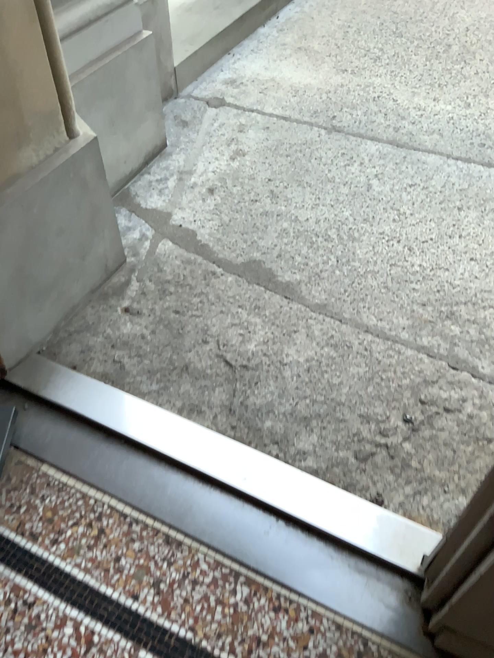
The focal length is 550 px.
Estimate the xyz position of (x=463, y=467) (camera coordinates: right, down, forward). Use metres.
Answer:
(0.54, 0.36, 1.38)

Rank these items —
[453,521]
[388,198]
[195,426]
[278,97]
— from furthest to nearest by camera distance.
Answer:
[278,97]
[388,198]
[195,426]
[453,521]

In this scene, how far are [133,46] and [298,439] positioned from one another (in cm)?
154

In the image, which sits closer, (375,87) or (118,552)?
(118,552)

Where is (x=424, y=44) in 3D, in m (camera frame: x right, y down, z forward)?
(1.03, -1.61, 3.17)

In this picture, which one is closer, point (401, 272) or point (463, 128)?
point (401, 272)

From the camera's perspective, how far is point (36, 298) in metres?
1.54

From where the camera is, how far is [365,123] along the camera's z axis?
8.41 ft

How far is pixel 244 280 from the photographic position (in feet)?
6.14

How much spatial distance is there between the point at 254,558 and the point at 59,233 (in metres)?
1.00

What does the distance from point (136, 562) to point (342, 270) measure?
1138 mm

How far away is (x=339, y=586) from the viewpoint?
1191mm

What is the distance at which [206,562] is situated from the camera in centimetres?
123

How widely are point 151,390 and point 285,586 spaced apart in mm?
632

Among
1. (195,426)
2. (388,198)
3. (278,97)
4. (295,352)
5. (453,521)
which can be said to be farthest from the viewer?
(278,97)

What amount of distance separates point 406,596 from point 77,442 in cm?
87

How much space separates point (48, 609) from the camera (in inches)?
46.1

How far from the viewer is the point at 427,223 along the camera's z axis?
2061 mm

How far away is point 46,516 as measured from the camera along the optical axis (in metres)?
1.30

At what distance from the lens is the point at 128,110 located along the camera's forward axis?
2.06 metres

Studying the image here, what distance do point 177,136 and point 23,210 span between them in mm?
1281

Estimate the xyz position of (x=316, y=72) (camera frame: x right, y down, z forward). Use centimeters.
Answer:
(38, -134, 294)
